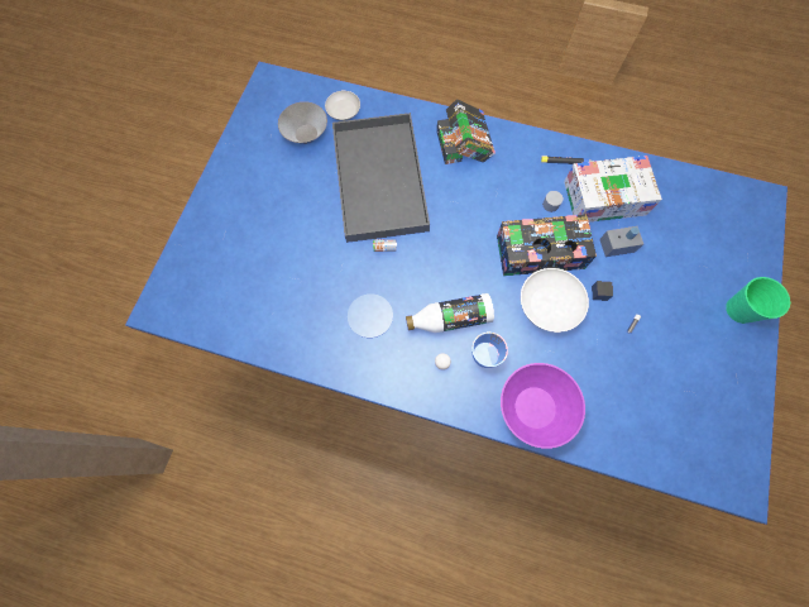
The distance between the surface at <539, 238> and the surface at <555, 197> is 5.4 in.
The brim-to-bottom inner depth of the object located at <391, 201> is 1.2 in.
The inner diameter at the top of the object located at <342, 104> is 3.3 in.
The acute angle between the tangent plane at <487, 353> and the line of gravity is 90 deg.
